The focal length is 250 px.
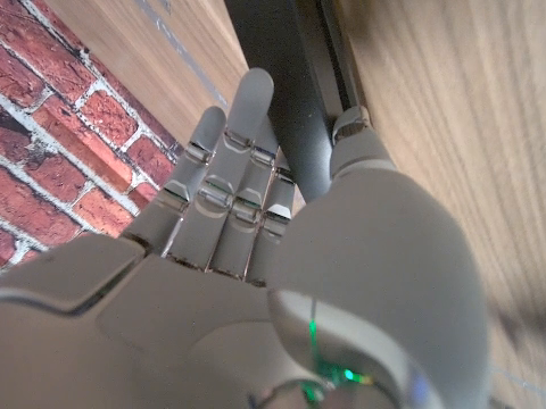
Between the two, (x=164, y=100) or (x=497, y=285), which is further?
(x=164, y=100)

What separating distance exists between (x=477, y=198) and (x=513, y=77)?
8.3 cm

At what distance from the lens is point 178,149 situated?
1.660ft

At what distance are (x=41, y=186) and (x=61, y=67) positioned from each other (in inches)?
7.25

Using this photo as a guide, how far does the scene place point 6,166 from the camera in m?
0.377

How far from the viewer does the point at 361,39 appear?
0.471 feet

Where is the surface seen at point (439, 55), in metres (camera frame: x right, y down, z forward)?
(0.078, -0.065, 0.129)

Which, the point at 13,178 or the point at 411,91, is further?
the point at 13,178

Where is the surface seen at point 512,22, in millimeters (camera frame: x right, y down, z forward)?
(91, -64, 107)

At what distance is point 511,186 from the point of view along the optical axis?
16.0 cm

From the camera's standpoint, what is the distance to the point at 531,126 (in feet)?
0.426

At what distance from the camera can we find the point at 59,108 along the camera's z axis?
0.401 meters

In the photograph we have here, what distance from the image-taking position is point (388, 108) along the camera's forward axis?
0.546 ft

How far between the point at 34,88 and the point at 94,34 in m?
0.146

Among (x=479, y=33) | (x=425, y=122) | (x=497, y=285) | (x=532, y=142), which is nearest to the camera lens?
(x=479, y=33)

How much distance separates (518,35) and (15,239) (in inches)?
23.82

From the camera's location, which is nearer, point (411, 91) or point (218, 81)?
point (411, 91)

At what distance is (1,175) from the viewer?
37.5 centimetres

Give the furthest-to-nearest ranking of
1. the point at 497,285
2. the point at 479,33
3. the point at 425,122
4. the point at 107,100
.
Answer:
1. the point at 107,100
2. the point at 497,285
3. the point at 425,122
4. the point at 479,33

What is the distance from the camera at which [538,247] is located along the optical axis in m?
0.182

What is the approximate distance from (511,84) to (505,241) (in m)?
0.121

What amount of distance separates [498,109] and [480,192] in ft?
0.201

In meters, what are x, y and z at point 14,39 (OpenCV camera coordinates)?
(-0.387, -0.228, 0.356)
